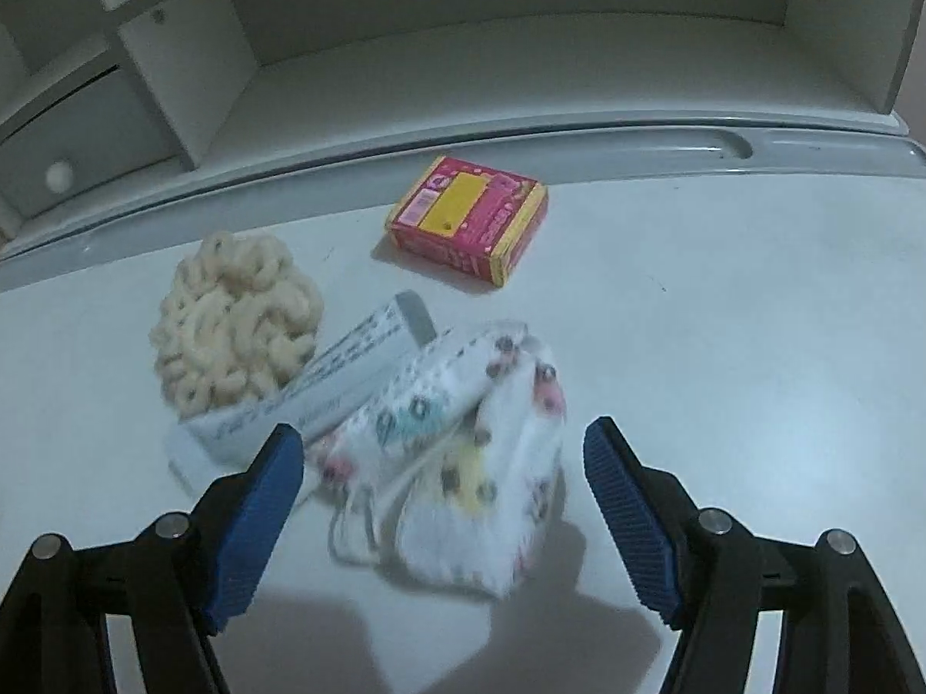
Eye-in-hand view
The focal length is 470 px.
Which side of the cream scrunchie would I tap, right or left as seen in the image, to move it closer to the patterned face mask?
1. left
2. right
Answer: 1. left
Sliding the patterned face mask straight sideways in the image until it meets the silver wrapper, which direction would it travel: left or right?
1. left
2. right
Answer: 1. left
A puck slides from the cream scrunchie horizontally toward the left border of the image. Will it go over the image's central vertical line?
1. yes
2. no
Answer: 2. no
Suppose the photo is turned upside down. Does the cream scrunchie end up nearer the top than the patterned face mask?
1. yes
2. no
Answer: 2. no
